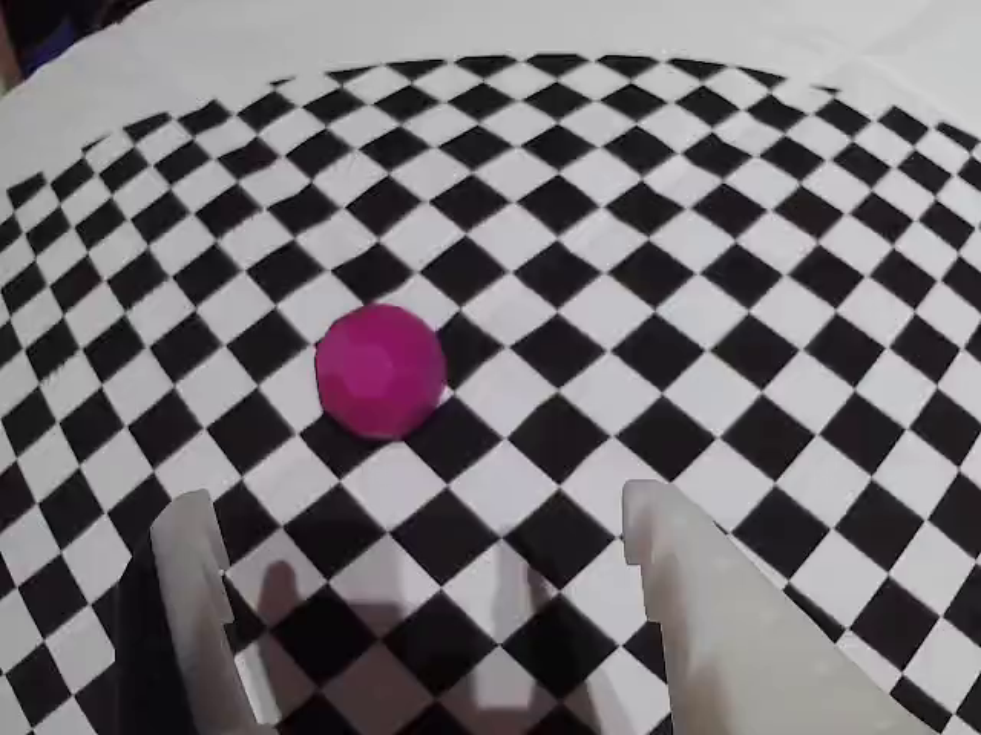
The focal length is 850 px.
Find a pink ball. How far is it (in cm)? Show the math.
Pixel: (379, 363)
Edge pixels: (343, 425), (415, 317)
Apparent size = sqrt((415 - 343)^2 + (425 - 317)^2) = 130 px
Actual size: about 3.3 cm
Distance from the camera = focal length * actual size / apparent size = 850 * 3.3 / 130 = 21.6 cm
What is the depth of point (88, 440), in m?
0.218
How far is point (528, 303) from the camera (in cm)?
24.6
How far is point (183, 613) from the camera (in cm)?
8.6
